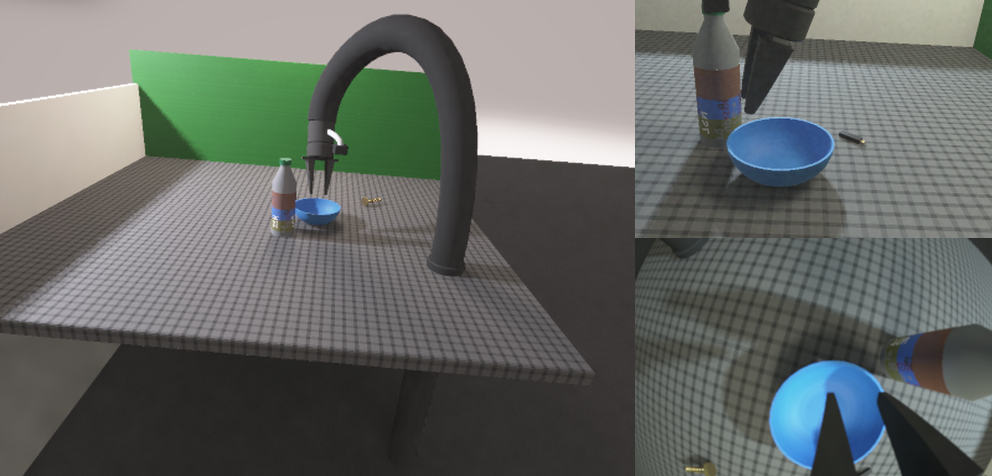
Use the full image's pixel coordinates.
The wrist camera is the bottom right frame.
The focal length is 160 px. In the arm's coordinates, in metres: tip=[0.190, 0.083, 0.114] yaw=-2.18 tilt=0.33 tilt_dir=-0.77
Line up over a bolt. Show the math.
Bolt: at (707, 469)
Spot straight below the gripper: (835, 380)
Offset right in the picture ≈ -0.200 m
Offset up in the picture ≈ -0.159 m
Picture right, in the arm's axes = (cos(yaw), sin(yaw)) = (cos(-2.18), sin(-2.18)) = (-0.572, -0.820)
Picture up, in the arm's axes = (-sin(yaw), cos(yaw)) = (0.820, -0.572)
Move = offset right × picture right + offset up × picture up = -0.200 × (-0.572, -0.820) + (-0.159) × (0.820, -0.572) = (-0.016, 0.255) m
Target = tip + move = (0.190, 0.083) + (-0.016, 0.255) = (0.174, 0.338) m
Distance to move = √((-0.016)² + 0.255²) = 0.256 m
Lined up to begin with (within 0.02 m)? 0.256 ≥ 0.02, so no
